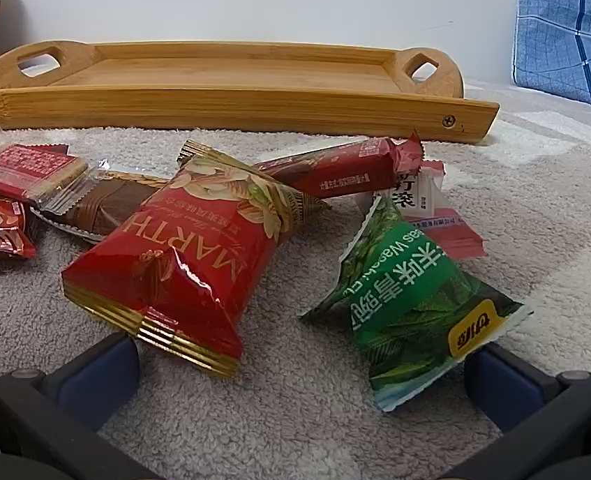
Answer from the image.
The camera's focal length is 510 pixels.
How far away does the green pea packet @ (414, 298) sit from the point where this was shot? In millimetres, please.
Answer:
It's 146 mm away.
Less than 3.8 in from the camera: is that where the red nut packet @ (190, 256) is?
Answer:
no
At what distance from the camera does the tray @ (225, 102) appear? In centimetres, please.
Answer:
It's about 29.9 cm away.
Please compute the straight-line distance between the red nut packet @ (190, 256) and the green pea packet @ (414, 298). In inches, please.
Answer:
Looks like 2.6 in.
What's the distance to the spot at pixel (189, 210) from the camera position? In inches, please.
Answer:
Depth: 6.3 in.
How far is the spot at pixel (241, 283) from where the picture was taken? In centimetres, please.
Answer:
I'd say 15.2 cm.
